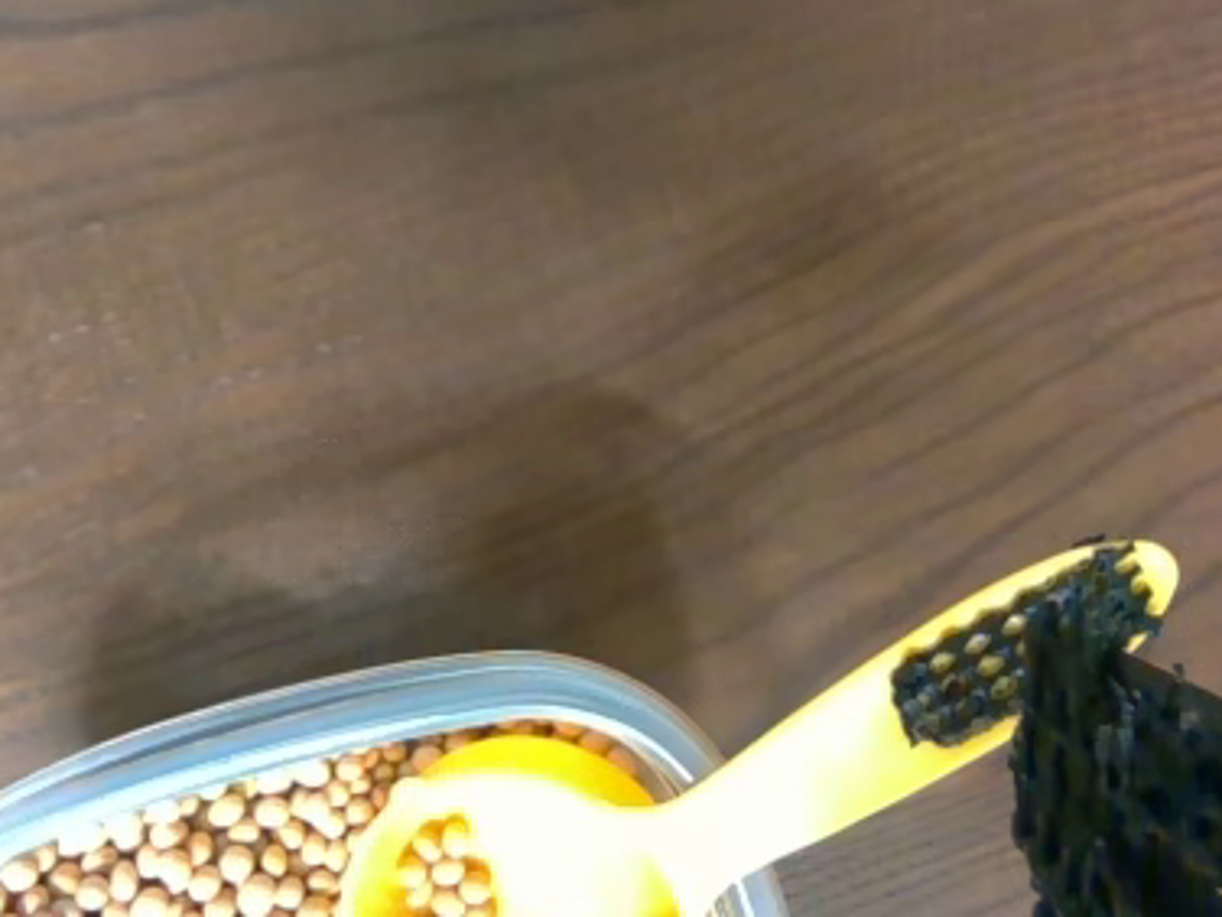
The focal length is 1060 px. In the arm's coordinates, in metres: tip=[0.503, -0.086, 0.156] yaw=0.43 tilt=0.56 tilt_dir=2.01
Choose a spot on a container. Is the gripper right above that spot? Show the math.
Container: pixel (404, 700)
Going straight down, the gripper lands at: (460, 653)
Error right in the image: about -0.010 m
Error up in the image: about -0.009 m
Image right, in the arm's axes = (cos(yaw), sin(yaw)) = (cos(0.43), sin(0.43)) = (0.909, 0.417)
Image up, in the arm's axes = (-sin(yaw), cos(yaw)) = (-0.417, 0.909)
Move = error right * image right + error up * image up = -0.010 * (0.909, 0.417) + (-0.009) * (-0.417, 0.909) = (-0.005, -0.012) m
Goal = tip + move = (0.503, -0.086) + (-0.005, -0.012) = (0.498, -0.098) m
Length of the move = sqrt((-0.005)^2 + (-0.012)^2) = 0.013 m
Lined up (within 0.02 m)? 0.013 < 0.02, so yes
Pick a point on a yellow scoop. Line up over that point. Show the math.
Yellow scoop: pixel (612, 863)
Going straight down, the gripper lands at: (460, 653)
Error right in the image: about 0.026 m
Error up in the image: about -0.035 m
Image right, in the arm's axes = (cos(yaw), sin(yaw)) = (cos(0.43), sin(0.43)) = (0.909, 0.417)
Image up, in the arm's axes = (-sin(yaw), cos(yaw)) = (-0.417, 0.909)
Move = error right * image right + error up * image up = 0.026 * (0.909, 0.417) + (-0.035) * (-0.417, 0.909) = (0.038, -0.021) m
Goal = tip + move = (0.503, -0.086) + (0.038, -0.021) = (0.541, -0.107) m
Length of the move = sqrt(0.038^2 + (-0.021)^2) = 0.043 m
Lined up before moving (within 0.02 m)? 0.043 >= 0.02, so no
